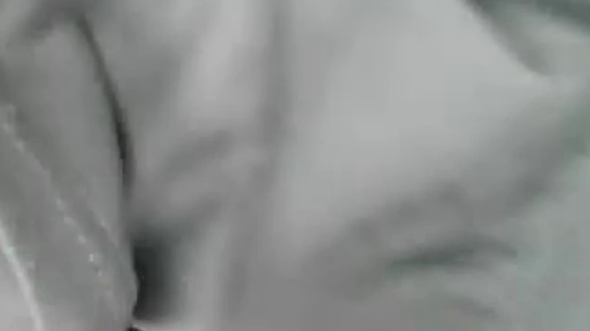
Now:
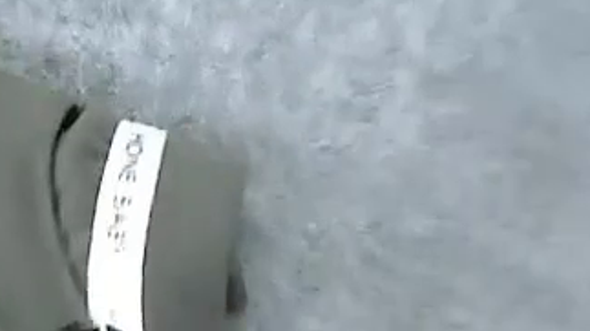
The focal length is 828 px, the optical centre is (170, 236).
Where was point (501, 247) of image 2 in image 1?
out of view
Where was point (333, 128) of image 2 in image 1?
out of view
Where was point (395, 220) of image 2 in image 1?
out of view
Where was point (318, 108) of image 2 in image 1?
out of view
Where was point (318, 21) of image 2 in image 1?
out of view
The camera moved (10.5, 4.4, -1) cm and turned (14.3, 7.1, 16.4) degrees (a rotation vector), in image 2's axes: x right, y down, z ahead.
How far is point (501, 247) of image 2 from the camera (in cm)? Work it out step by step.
Same point in image 1: out of view, so can't triangulate
Depth by eye ≈ 21.4 cm
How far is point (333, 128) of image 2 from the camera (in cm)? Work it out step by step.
Same point in image 1: out of view, so can't triangulate
Depth by eye ≈ 20.5 cm
